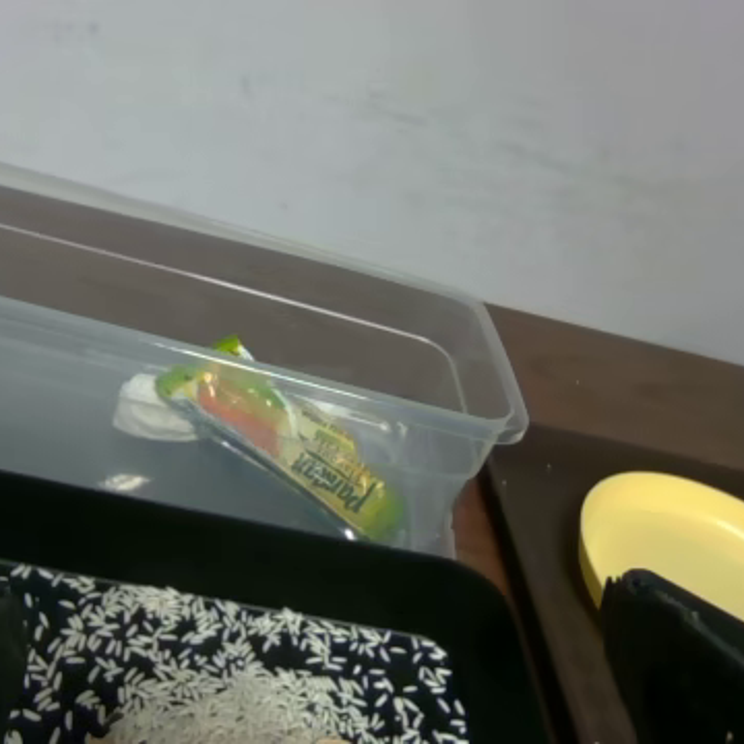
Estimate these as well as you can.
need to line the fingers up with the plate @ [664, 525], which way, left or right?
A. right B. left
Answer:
A
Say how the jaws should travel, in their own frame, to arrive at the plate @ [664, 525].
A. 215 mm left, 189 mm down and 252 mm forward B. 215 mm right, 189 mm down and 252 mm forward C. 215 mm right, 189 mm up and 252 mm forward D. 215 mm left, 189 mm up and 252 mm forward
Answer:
B
